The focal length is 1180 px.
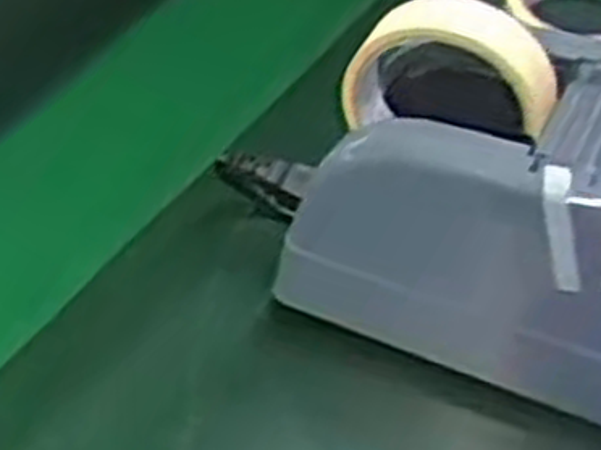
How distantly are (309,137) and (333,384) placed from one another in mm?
216

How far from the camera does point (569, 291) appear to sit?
0.494 metres

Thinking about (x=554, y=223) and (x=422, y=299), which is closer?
(x=554, y=223)

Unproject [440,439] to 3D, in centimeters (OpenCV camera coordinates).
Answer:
(6.7, 10.3, 56.4)

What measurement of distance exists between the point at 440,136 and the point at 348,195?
0.166 ft

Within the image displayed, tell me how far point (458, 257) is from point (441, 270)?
12mm

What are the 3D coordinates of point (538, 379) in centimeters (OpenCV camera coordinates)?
(10.9, 7.1, 54.0)

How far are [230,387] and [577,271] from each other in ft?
0.595

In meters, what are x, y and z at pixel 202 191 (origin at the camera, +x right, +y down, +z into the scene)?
(-0.053, -0.018, 0.642)

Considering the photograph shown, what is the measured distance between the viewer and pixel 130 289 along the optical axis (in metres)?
0.603

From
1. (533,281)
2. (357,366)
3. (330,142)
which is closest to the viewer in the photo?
(533,281)

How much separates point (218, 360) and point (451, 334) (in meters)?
0.115

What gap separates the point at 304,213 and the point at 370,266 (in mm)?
40

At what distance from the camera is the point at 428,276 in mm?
541

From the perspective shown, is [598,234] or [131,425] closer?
[598,234]

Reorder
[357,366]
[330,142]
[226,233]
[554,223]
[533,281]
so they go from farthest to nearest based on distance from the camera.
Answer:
[330,142], [226,233], [357,366], [533,281], [554,223]

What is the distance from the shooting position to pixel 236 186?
636 millimetres

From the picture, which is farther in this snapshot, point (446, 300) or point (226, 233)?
point (226, 233)

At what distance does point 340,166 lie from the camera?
527mm

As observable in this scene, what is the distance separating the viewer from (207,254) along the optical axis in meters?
0.624

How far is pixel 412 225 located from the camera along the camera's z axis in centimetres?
52.1

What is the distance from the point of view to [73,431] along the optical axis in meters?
0.551

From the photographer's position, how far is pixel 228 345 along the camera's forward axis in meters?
0.587
